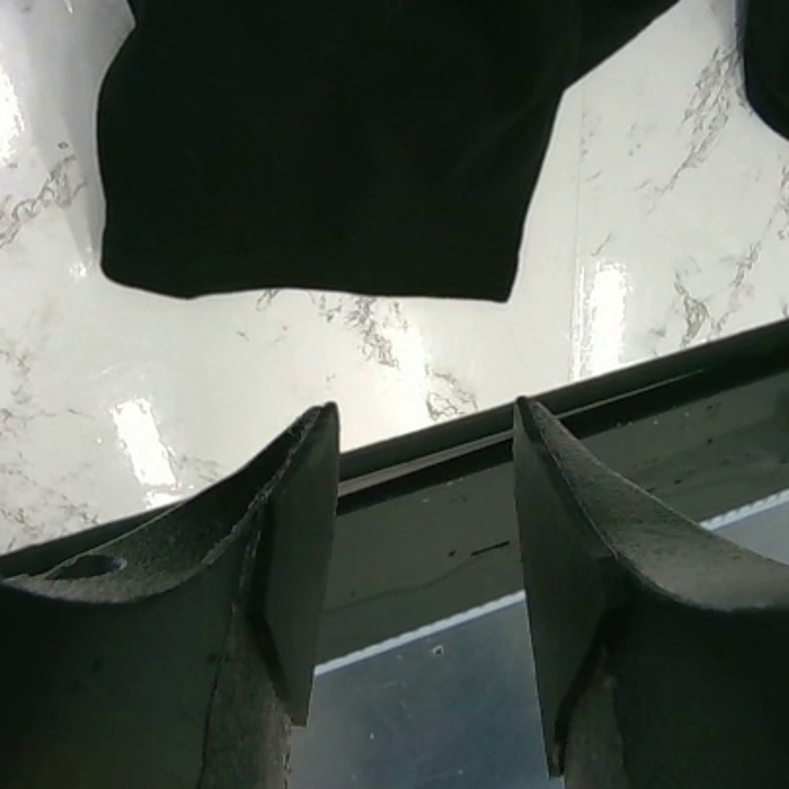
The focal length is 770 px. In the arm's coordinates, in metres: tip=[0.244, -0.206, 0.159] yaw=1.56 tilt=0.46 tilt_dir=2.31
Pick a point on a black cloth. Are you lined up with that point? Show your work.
Black cloth: at (348, 61)
Going straight down, the gripper lands at: (292, 181)
Offset right in the image ~ 0.018 m
Offset up in the image ~ 0.041 m
Image right, in the arm's axes = (cos(yaw), sin(yaw)) = (cos(1.56), sin(1.56)) = (0.011, 1.000)
Image up, in the arm's axes = (-sin(yaw), cos(yaw)) = (-1.000, 0.011)
Move = offset right * image right + offset up * image up = 0.018 * (0.011, 1.000) + 0.041 * (-1.000, 0.011) = (-0.041, 0.018) m
Target = tip + move = (0.244, -0.206) + (-0.041, 0.018) = (0.203, -0.188) m
Length of the move = sqrt((-0.041)**2 + 0.018**2) = 0.045 m
Lined up (within 0.02 m)? 0.045 >= 0.02, so no
